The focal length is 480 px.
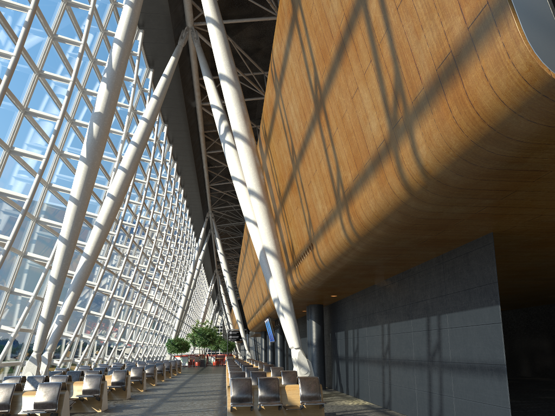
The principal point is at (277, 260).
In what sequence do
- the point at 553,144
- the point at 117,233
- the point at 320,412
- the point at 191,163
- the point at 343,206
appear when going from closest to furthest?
the point at 553,144, the point at 343,206, the point at 320,412, the point at 117,233, the point at 191,163

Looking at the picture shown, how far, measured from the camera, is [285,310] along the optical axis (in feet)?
45.7

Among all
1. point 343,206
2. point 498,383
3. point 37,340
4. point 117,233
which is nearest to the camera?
point 498,383

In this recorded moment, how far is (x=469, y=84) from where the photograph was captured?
3.89 metres

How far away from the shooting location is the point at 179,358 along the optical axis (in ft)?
147

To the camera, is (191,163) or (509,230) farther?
(191,163)

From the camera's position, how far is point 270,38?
2471 centimetres

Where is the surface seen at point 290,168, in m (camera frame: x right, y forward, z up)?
(0.30, 10.91, 2.09)

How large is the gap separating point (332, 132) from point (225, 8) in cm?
1774

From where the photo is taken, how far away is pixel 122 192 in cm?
1640

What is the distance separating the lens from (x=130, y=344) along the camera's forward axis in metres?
33.8

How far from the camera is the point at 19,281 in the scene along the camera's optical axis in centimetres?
1460

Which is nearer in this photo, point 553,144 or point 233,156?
point 553,144

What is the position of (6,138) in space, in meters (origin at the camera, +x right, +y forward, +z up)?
(-6.78, 11.94, 3.02)

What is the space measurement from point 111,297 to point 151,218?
17.9 ft

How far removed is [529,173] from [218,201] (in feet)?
153

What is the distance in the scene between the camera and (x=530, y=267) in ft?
32.9

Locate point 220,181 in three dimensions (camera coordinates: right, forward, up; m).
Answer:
(-5.31, 44.35, 7.25)

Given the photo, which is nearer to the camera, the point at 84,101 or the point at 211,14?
the point at 211,14

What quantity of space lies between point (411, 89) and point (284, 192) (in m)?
7.58

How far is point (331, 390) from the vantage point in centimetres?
1652

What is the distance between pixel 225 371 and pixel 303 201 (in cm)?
2531

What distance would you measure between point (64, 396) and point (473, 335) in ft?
23.8
